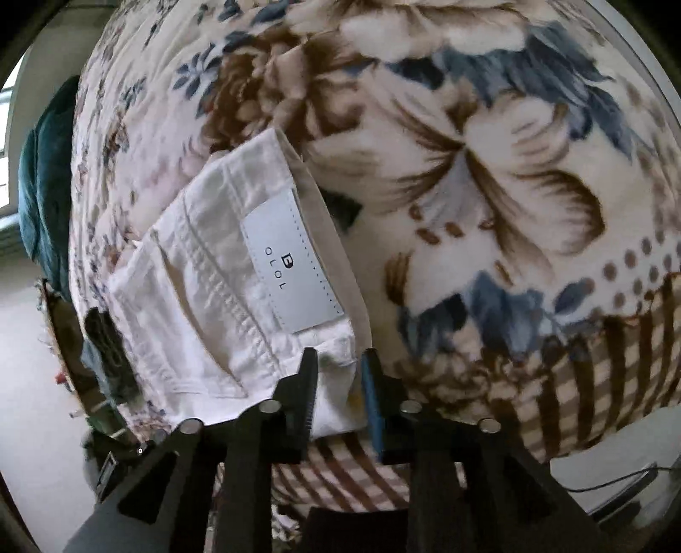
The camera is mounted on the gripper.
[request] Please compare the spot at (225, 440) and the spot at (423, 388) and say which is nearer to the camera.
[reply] spot at (225, 440)
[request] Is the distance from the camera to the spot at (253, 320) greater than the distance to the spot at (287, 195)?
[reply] yes
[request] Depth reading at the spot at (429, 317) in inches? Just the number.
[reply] 5.5
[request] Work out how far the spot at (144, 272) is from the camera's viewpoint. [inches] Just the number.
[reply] 6.7
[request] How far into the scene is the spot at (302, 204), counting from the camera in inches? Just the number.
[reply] 4.8
